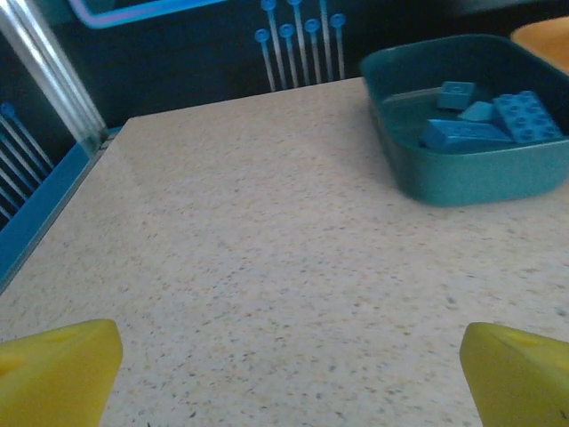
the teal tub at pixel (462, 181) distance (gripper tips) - 8.9 inches
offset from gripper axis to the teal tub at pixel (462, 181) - right by 5.2 inches, down by 1.0 inches
